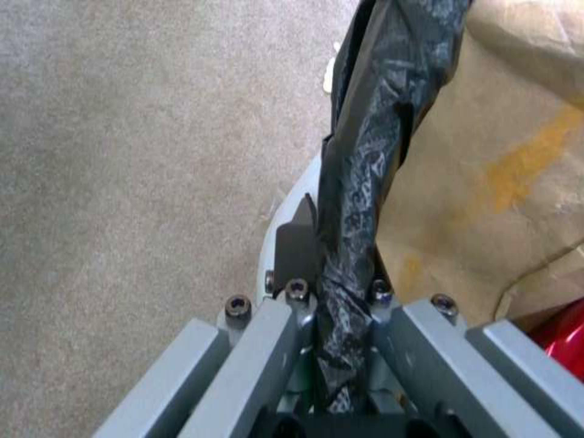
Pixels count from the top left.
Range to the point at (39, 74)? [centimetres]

Around 34.6 cm

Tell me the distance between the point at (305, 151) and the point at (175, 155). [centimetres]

Around 20.8 cm

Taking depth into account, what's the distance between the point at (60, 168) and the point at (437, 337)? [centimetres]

Around 40.7 cm

